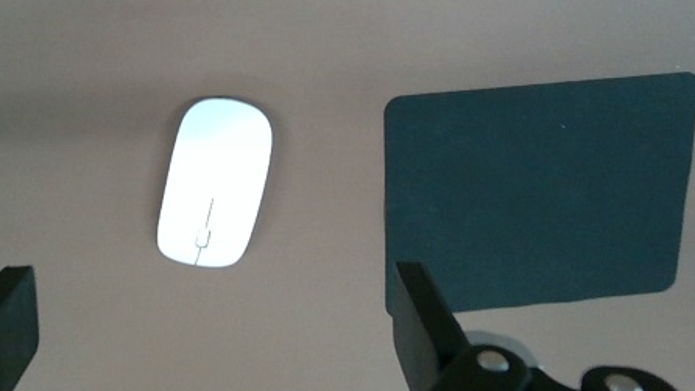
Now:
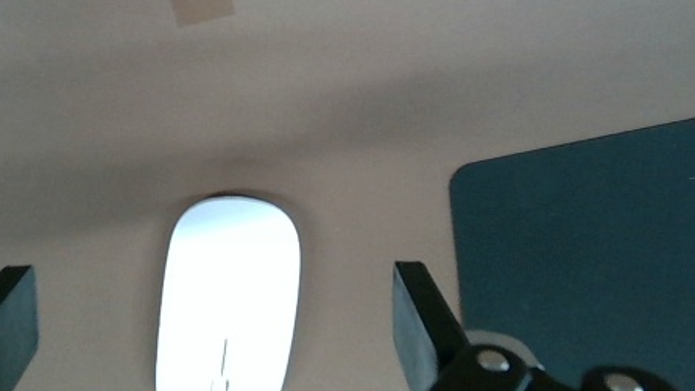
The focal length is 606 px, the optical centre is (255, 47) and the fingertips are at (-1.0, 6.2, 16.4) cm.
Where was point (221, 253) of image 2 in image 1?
[213, 138]
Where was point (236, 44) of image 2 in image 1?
out of view
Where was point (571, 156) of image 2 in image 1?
[475, 99]
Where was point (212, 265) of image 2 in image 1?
[206, 146]
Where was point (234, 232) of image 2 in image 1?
[224, 124]
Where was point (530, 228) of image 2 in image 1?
[441, 149]
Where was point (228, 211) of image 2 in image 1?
[221, 107]
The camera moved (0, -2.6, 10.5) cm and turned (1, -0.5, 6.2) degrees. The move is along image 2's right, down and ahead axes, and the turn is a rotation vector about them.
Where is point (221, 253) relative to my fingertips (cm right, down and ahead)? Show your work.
Match in image 1: (213, 138)
Lens distortion: small
With the camera's turn undone = (213, 138) rotated by (-1, 0.5, -6.2) degrees = (229, 153)
Disparity in y = 153 - 253 = -100 px
Pixels from centre = 153 - 47 = 106 px
Depth = (focal length · move down - pixels from centre · move ahead) / disparity = (606 · (-2.6) - 106 · 10.5) / (-100) = (-1575.6 - 1113) / (-100) = -2688.6 / (-100) = 26.9 cm
Right of the camera = (x - centre x) · depth / focal length = (221 - 255) · 26.9 / 606 = -1.5 cm
Down from the camera = (y - centre y) · depth / focal length = (253 - 47) · 26.9 / 606 = 9.1 cm
From the fingertips = (right, down, depth) - fingertips = (-1.5, 9.1, 26.9) - (-1.0, 6.2, 16.4) = (-0.5, 2.9, 10.5) cm
Would the fingertips close on that exact spot? no
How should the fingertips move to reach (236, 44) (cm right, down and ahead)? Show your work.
Match in image 1: out of view, so can't triangulate
Estimated depth ≈ 25.7 cm
Right of the camera = (x - centre x) · depth / focal length = (236 - 255) · 25.7 / 606 = -0.8 cm
Down from the camera = (y - centre y) · depth / focal length = (44 - 47) · 25.7 / 606 = -0.1 cm
From the fingertips = (right, down, depth) - fingertips = (-0.8, -0.1, 25.7) - (-1.0, 6.2, 16.4) = (0.2, -6.3, 9.3) cm
Would the fingertips close on that exact spot? no
